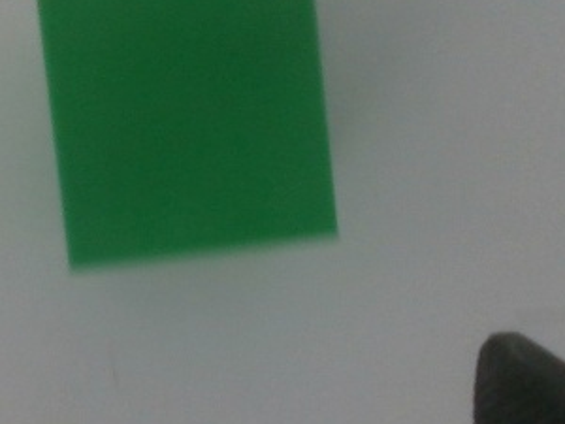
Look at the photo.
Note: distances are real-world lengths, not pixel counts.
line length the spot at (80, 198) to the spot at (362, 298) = 87 millimeters
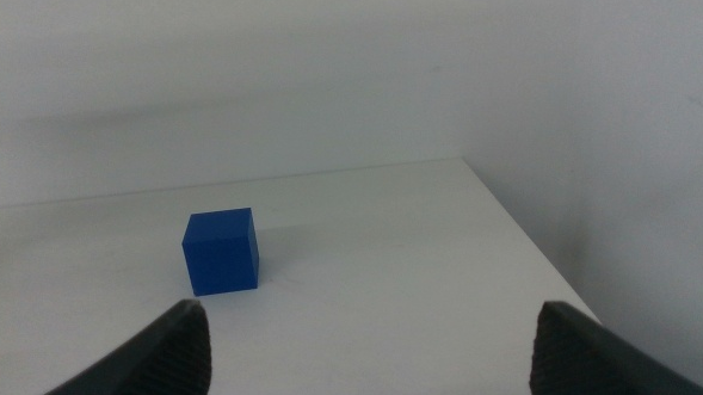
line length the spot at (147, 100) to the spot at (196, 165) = 93 millimeters
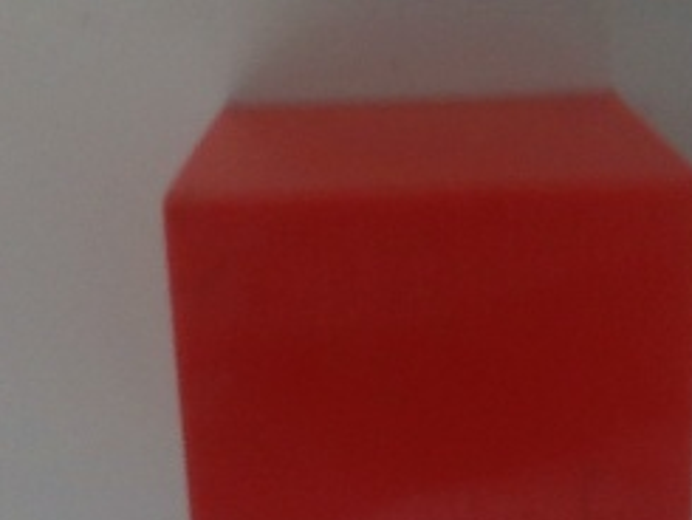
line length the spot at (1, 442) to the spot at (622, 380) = 92 millimeters
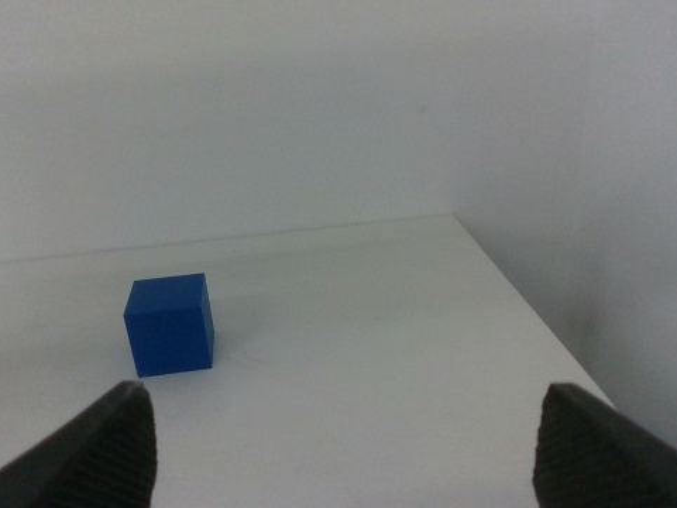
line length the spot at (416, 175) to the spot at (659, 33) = 243 millimeters
